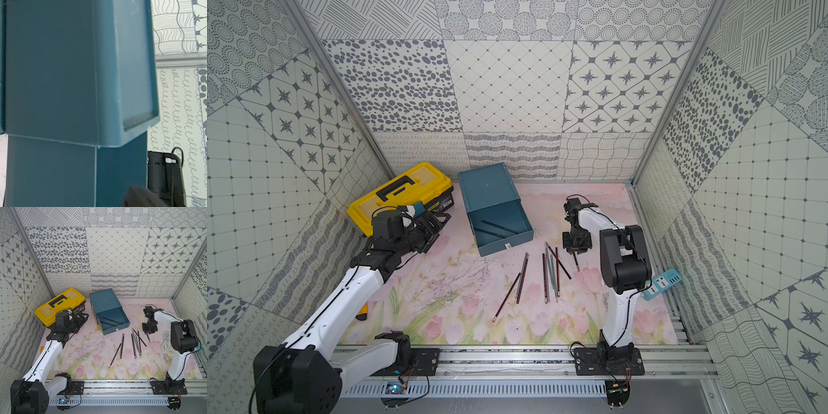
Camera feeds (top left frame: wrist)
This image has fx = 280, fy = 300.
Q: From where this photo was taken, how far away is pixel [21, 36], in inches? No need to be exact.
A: 7
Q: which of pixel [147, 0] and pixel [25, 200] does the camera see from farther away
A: pixel [147, 0]
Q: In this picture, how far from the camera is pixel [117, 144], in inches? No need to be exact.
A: 7
